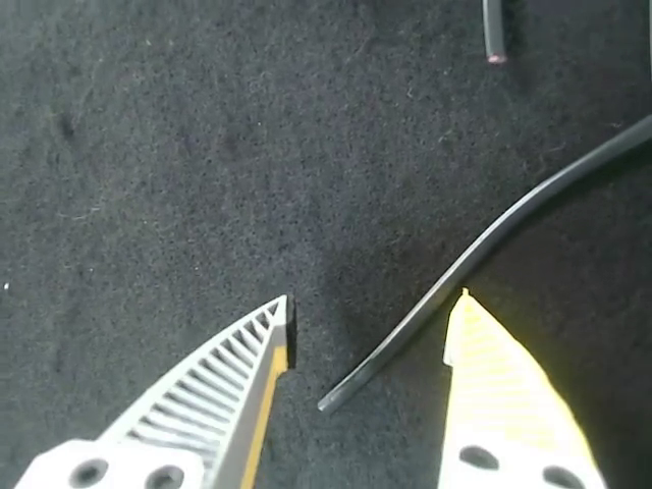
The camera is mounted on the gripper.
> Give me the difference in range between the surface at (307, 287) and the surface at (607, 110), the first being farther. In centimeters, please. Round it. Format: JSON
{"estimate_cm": 2}
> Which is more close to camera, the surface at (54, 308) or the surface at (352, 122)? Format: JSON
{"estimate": "surface at (352, 122)"}
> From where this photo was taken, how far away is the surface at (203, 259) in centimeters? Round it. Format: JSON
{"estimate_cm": 15}
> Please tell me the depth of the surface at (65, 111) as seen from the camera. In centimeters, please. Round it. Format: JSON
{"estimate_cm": 16}
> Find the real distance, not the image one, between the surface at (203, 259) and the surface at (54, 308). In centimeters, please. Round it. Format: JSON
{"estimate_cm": 6}
